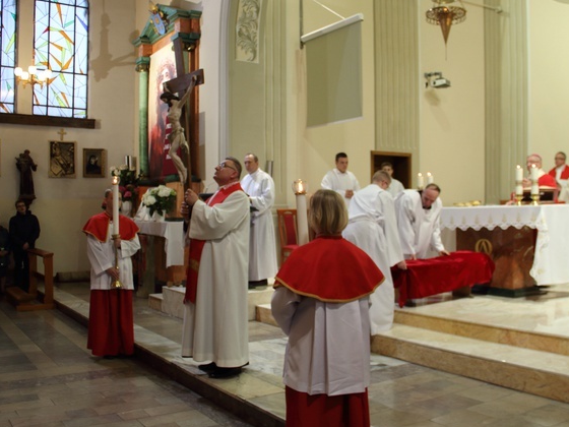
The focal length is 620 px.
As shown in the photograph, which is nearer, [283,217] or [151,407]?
[151,407]

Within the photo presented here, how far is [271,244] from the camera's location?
314 inches

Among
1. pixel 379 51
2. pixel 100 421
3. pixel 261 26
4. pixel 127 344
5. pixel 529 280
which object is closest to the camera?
pixel 100 421

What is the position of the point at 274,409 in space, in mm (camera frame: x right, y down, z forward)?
(-62, 1257, 3976)

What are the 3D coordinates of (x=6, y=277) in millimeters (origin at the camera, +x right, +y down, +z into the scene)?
(-4885, 1116, 10884)

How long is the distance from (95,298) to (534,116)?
33.1ft

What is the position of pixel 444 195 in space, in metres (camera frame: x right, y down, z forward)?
(3.08, -0.34, 11.97)

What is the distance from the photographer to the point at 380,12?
1114 cm

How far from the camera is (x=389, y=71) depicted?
36.7 ft

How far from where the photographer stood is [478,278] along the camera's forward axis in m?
7.07

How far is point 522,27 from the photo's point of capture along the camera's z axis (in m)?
12.7

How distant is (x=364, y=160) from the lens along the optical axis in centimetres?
1086

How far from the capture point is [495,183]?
41.3 feet

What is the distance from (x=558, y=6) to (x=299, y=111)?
6465 mm

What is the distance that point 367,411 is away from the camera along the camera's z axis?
3.00 meters

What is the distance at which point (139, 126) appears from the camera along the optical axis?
36.9ft

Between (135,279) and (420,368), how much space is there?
22.5ft

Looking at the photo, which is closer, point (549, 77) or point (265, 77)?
point (265, 77)

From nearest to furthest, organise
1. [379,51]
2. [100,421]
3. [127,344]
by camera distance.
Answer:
[100,421], [127,344], [379,51]

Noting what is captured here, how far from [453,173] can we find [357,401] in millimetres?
9774

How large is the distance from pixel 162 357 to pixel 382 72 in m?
7.32

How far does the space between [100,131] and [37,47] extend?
6.20ft

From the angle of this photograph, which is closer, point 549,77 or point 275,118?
point 275,118
